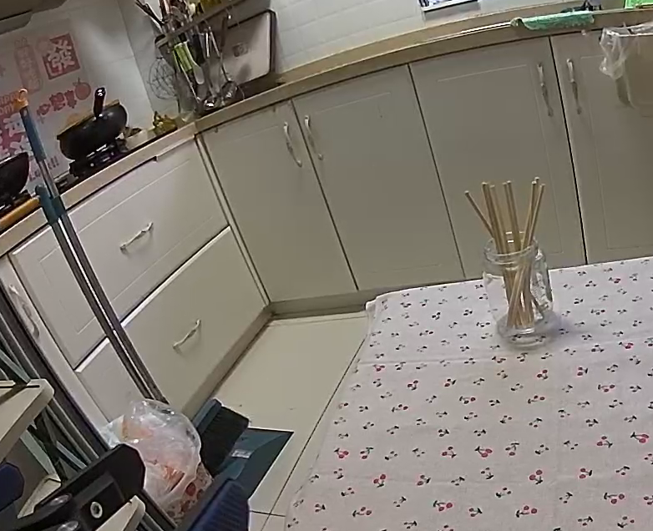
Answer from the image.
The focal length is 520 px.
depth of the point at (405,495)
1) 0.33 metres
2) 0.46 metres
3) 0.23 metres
2
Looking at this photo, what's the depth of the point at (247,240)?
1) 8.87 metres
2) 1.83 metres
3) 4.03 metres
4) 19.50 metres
2
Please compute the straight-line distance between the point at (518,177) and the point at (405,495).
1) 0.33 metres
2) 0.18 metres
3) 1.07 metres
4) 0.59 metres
3
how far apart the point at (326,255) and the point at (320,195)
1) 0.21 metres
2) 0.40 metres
1
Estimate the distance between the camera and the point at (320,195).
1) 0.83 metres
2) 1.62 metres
2
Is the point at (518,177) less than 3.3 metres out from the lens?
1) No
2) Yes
2
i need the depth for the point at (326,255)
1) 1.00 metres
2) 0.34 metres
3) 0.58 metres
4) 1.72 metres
4
